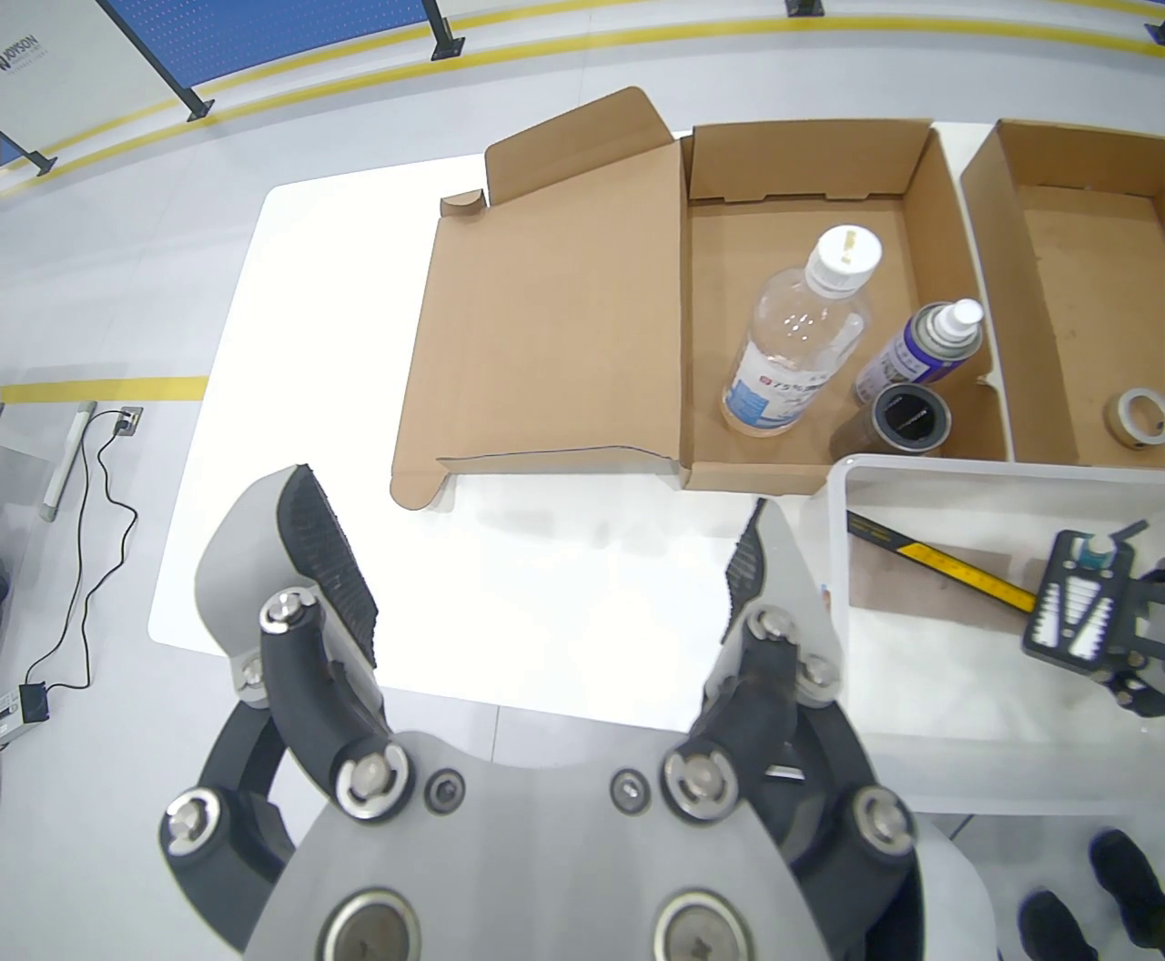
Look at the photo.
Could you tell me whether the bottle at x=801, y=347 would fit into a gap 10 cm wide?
Yep.
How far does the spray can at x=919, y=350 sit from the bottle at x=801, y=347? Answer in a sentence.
In the real scene, the bottle at x=801, y=347 and the spray can at x=919, y=350 are separated by 10.6 cm, point to point.
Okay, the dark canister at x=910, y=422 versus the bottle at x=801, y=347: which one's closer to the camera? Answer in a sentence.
Looking at the dark canister at x=910, y=422 and the bottle at x=801, y=347, what sits nearer the lens is the bottle.
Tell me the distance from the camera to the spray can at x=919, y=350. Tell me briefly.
The depth of the spray can at x=919, y=350 is 27.7 cm.
